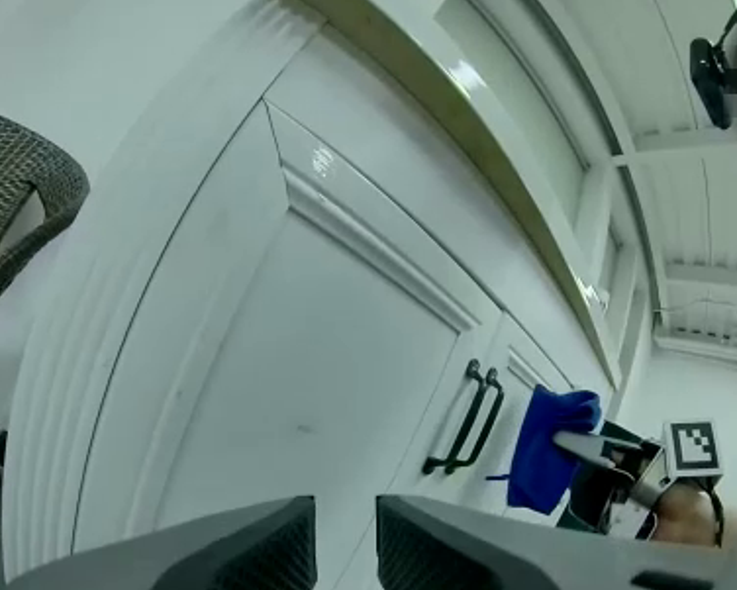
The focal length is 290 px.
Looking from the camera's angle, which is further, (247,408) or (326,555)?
(326,555)

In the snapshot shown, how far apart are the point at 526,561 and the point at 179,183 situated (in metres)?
0.214

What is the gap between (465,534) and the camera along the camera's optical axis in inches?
2.53

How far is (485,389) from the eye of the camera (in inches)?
10.76

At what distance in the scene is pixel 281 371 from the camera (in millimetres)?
185

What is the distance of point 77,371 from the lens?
0.114 metres

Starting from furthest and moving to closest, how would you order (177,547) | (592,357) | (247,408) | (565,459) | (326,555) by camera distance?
(592,357), (565,459), (326,555), (247,408), (177,547)

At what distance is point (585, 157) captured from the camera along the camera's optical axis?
201.5cm

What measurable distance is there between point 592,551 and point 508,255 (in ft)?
0.991

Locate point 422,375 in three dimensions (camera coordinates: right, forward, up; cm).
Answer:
(4.9, 25.6, -7.1)

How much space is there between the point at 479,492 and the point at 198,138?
0.466 m

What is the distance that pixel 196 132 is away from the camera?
0.489 ft

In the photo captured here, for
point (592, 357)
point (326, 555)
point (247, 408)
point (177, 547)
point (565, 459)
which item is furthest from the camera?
point (592, 357)

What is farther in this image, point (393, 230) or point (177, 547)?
point (393, 230)

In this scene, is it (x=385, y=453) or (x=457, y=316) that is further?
(x=457, y=316)

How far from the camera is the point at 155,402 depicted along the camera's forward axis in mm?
137

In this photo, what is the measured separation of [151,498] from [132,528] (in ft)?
0.096

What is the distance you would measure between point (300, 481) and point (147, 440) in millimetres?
116

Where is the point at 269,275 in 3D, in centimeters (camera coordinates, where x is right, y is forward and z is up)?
(-6.1, 18.0, 1.3)

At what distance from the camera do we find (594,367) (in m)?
0.526

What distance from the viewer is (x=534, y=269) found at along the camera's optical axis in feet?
1.141

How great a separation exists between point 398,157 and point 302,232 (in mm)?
100

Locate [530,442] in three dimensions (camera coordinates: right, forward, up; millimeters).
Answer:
(199, 303, -169)
